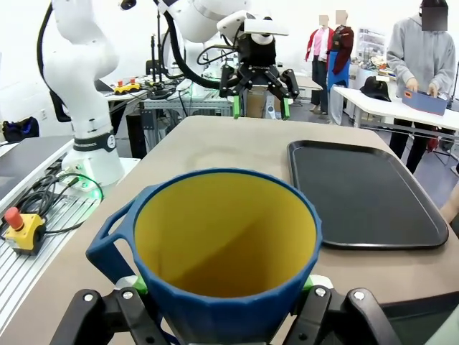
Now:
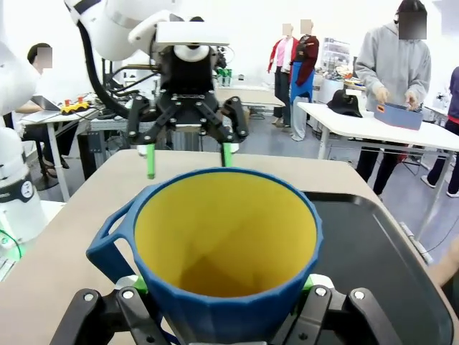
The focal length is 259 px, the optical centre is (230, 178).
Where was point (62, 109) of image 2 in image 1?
[115, 90]
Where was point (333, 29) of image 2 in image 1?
[364, 20]
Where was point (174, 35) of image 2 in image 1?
[255, 27]
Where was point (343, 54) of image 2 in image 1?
[378, 45]
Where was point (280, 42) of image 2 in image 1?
[317, 32]
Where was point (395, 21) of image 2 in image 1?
[420, 14]
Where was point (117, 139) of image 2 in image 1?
[164, 119]
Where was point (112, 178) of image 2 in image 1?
[189, 132]
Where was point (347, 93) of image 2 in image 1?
[377, 79]
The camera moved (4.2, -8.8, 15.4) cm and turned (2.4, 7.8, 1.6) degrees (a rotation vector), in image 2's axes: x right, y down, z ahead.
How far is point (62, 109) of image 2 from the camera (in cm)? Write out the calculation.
Same point in image 1: (115, 90)
Lens distortion: too large to triangulate
Depth by eye ≈ 140.2 cm
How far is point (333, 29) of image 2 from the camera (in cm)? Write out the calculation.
Same point in image 1: (364, 20)
Lens distortion: too large to triangulate
Depth by eye ≈ 372.8 cm
